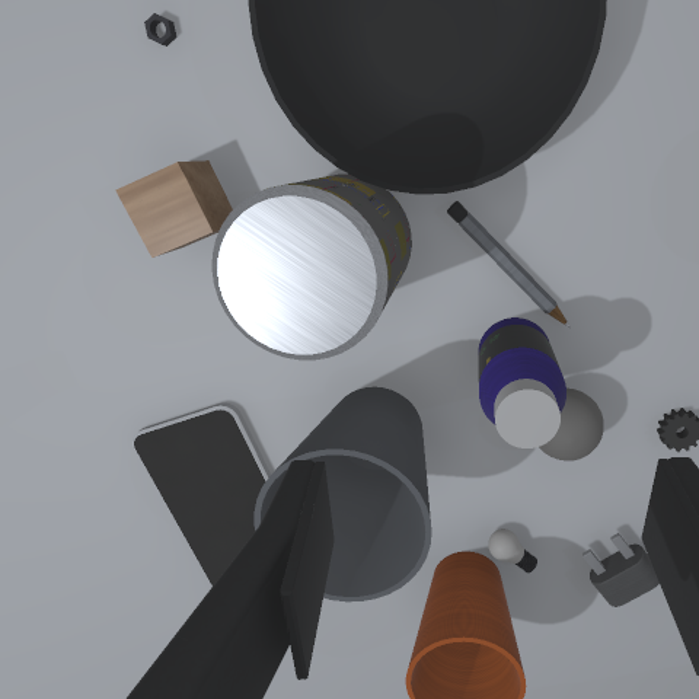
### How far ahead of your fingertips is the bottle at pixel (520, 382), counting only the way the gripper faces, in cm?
That'd be 14.9 cm.

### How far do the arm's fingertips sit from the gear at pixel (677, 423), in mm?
The gap is 284 mm.

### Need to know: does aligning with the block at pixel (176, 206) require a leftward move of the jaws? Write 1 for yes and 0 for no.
1

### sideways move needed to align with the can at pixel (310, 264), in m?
It's 0.061 m to the left.

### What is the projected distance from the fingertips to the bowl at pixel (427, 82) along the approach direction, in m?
About 0.256 m along the axis.

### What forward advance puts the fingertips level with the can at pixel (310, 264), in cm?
14.1 cm along the approach axis.

